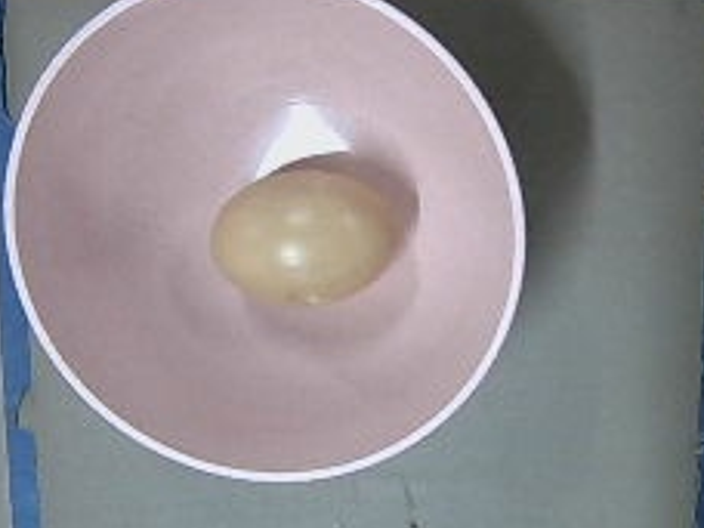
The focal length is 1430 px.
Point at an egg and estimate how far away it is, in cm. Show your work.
Location: (310, 236)
Opposite edges: (211, 234), (399, 234)
Span in pixels = 399 - 211 = 188 px
Real span ≈ 5.8 cm
Distance from the camera = focal length * real span / span in pixels = 1430 * 5.8 / 188 = 44.1 cm
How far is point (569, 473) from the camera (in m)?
0.49
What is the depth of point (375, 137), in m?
0.46
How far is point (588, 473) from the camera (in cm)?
49.2
